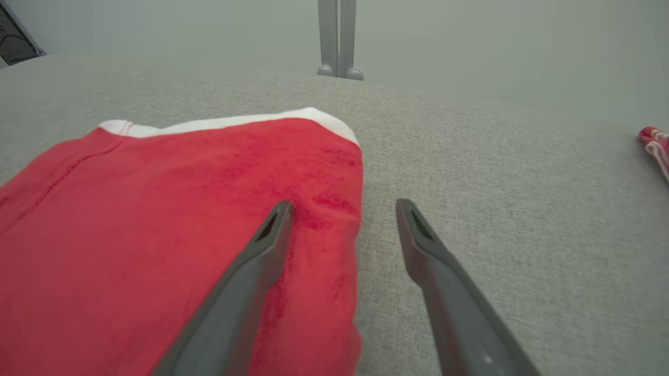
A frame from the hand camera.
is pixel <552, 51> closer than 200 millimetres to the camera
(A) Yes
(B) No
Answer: B
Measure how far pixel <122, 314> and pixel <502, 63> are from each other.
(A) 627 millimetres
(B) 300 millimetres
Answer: A
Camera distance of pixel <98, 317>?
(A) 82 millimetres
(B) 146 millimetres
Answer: A
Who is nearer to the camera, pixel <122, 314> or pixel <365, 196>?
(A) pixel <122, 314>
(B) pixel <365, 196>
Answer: A
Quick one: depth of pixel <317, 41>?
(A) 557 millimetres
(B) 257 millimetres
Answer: A
